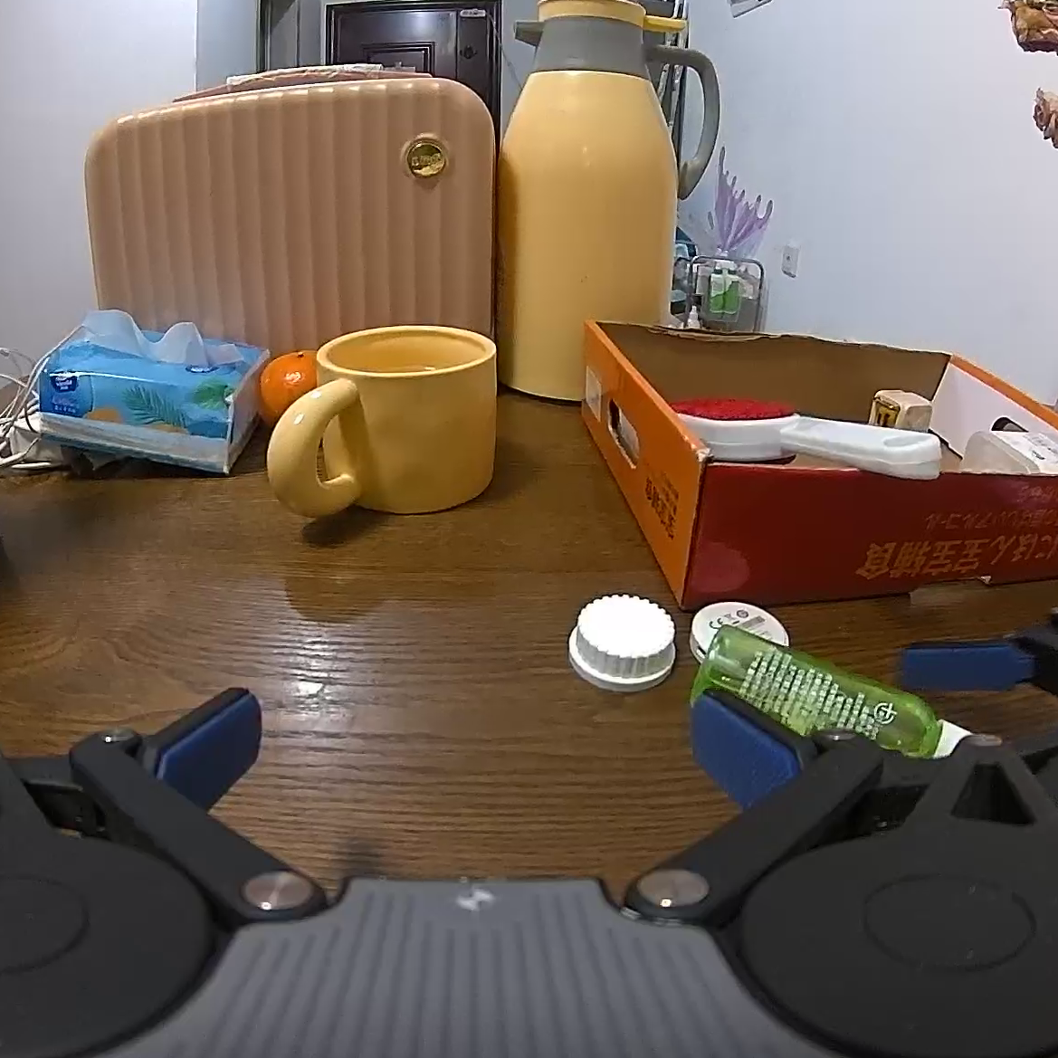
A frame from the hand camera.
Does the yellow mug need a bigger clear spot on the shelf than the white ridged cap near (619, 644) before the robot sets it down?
yes
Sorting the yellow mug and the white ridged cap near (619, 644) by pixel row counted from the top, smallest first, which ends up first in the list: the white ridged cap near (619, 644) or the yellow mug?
the yellow mug
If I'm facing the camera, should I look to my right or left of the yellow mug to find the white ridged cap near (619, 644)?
left
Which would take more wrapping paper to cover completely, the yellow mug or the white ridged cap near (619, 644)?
the yellow mug
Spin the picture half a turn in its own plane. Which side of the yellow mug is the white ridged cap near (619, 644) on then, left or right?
left
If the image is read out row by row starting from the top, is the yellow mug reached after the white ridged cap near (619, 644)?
no
